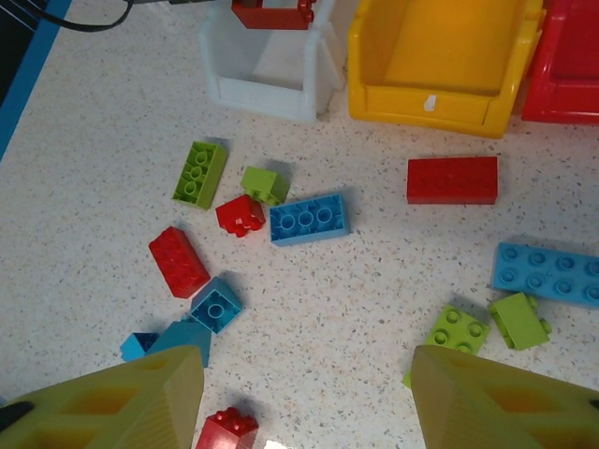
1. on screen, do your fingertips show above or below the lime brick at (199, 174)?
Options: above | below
below
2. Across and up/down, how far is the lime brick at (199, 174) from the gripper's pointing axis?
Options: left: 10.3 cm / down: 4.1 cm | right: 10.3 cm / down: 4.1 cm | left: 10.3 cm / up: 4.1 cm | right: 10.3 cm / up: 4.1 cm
left: 10.3 cm / down: 4.1 cm
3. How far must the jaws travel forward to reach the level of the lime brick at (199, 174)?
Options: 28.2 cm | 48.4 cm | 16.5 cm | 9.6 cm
28.2 cm
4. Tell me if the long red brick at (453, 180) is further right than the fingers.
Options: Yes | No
Yes
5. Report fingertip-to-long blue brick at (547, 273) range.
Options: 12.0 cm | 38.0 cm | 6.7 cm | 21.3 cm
21.3 cm
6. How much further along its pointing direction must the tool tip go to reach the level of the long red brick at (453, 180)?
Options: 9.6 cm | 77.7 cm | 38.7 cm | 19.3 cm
19.3 cm
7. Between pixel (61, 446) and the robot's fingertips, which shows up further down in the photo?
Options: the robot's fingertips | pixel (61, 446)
pixel (61, 446)
